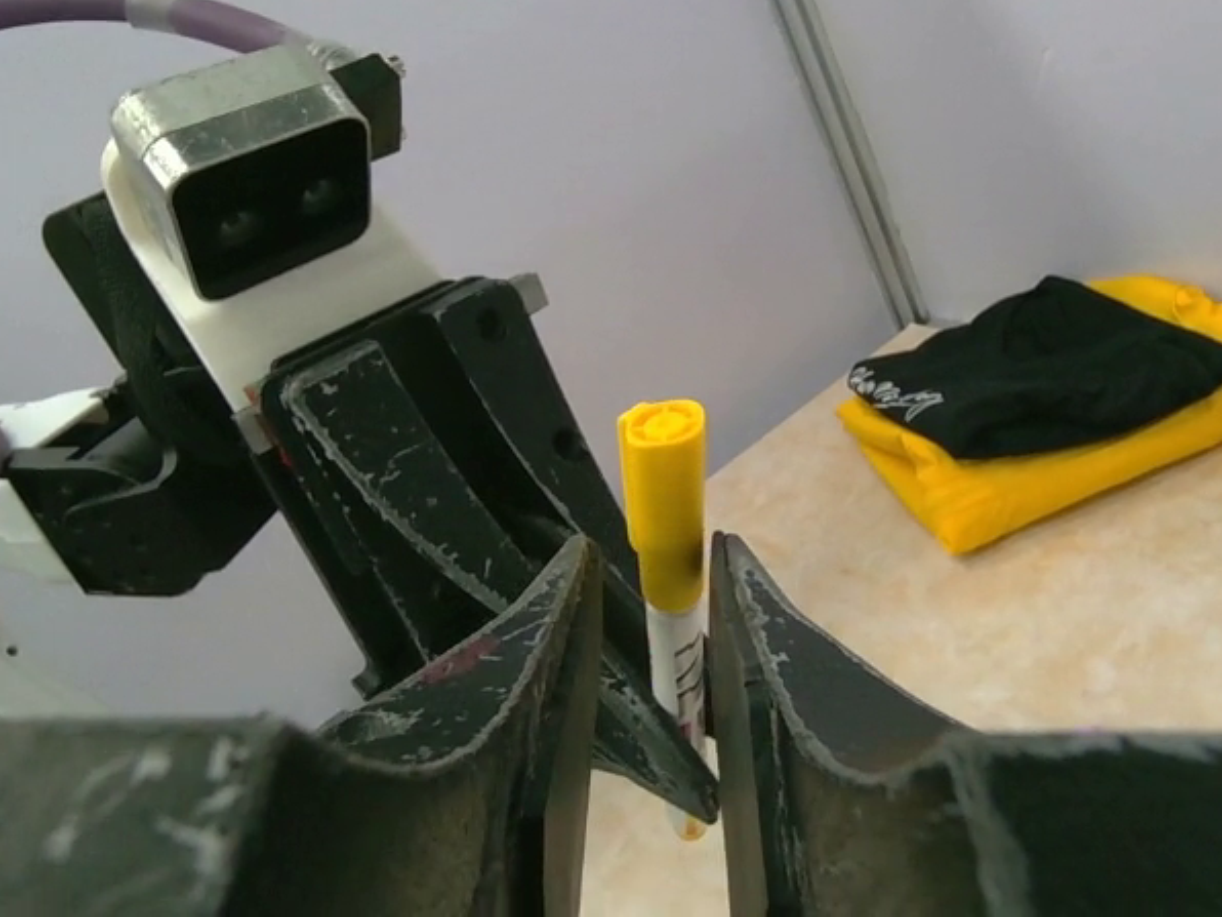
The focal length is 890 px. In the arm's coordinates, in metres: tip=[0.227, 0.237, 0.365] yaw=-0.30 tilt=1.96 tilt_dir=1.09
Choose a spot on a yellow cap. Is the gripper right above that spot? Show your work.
Yellow cap: at (659, 425)
Spot straight below the gripper: (671, 579)
Error right in the image ≈ 0.012 m
Error up in the image ≈ -0.010 m (measured in the arm's xy plane; from this camera angle, the point appears above the landing spot)
Image right, in the arm's axes = (cos(yaw), sin(yaw)) = (cos(-0.30), sin(-0.30)) = (0.955, -0.296)
Image up, in the arm's axes = (-sin(yaw), cos(yaw)) = (0.296, 0.955)
Move = error right × image right + error up × image up = 0.012 × (0.955, -0.296) + (-0.010) × (0.296, 0.955) = (0.009, -0.013) m
Goal = tip + move = (0.227, 0.237) + (0.009, -0.013) = (0.236, 0.224) m
Length of the move = √(0.009² + (-0.013)²) = 0.016 m
Lined up (within 0.02 m)? 0.016 < 0.02, so yes
